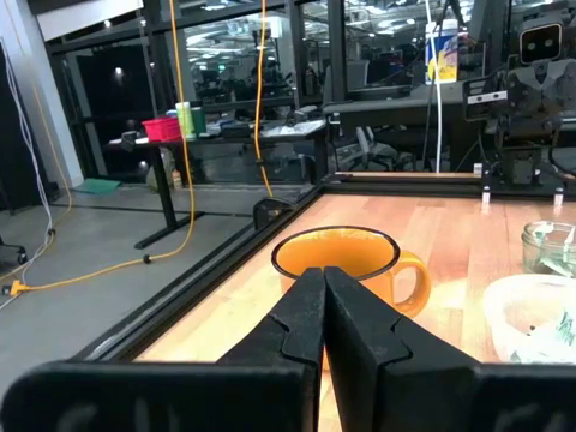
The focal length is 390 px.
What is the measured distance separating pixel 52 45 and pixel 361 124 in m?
4.45

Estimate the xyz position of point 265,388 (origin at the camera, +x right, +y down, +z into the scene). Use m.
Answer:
(-0.002, 0.016, 0.035)

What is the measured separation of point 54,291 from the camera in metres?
2.35

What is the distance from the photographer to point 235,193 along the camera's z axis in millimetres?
3903

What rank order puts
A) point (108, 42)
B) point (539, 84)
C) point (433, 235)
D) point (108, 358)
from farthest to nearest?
point (108, 42) > point (433, 235) > point (539, 84) > point (108, 358)

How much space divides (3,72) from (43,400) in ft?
15.98

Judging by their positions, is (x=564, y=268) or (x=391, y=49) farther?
(x=391, y=49)

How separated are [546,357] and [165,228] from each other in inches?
120.88

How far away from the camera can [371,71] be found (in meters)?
1.19

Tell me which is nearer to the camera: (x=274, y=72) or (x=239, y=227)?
(x=239, y=227)

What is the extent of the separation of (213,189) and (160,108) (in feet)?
3.15

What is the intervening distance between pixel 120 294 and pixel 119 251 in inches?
27.60

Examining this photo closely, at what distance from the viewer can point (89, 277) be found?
2476 millimetres

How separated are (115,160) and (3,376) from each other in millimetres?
3257

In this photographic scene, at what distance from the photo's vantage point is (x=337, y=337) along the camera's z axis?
8.7cm

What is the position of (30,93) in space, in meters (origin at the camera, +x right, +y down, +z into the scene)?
(-2.744, -1.311, 4.094)

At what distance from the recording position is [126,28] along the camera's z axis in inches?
151.16

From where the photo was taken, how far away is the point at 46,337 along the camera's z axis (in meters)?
1.88

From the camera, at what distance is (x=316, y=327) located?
0.234 feet

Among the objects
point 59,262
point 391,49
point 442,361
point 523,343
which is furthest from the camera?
point 59,262

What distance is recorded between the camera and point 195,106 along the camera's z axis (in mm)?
2410

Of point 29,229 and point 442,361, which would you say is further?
point 29,229

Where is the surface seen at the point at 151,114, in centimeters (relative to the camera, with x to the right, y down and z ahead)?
(-144.2, -107.2, 409.9)
